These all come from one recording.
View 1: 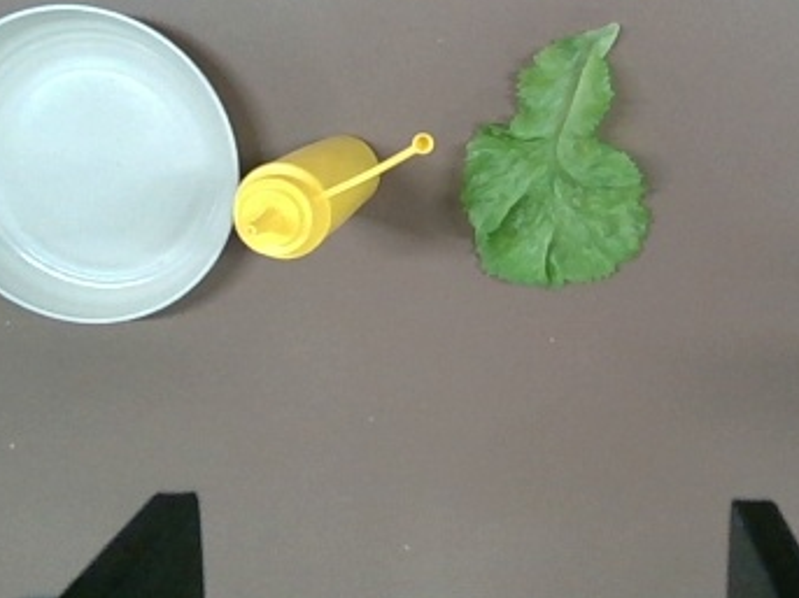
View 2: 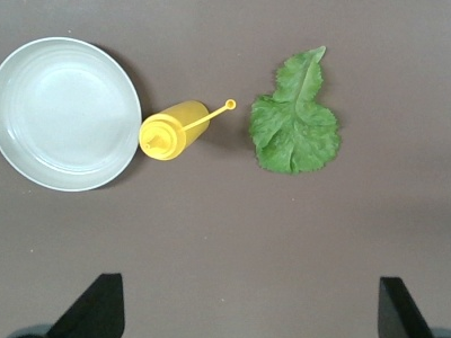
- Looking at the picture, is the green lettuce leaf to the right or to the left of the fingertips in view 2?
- right
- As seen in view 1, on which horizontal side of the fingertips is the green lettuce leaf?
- right
